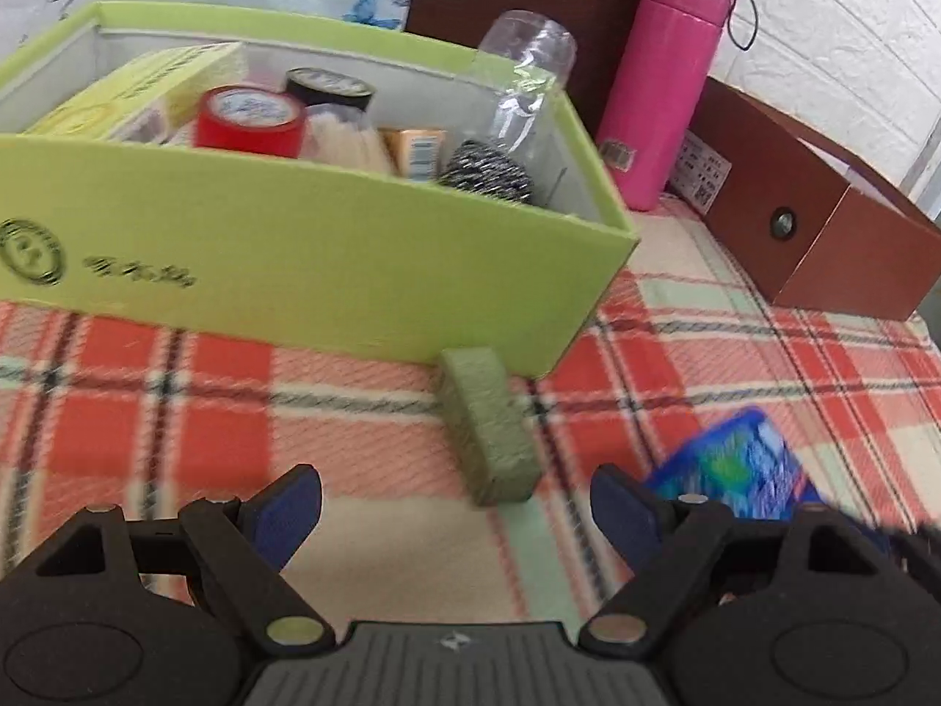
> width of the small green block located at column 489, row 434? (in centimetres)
3.0 cm
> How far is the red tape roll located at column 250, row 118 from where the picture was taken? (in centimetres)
18.6 cm
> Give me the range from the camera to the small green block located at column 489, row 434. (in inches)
7.5 in
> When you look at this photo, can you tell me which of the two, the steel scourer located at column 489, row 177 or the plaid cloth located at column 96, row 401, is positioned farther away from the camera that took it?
the steel scourer
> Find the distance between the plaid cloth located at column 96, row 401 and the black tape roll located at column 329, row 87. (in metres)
0.175 m
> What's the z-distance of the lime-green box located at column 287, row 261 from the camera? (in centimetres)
18.2 cm
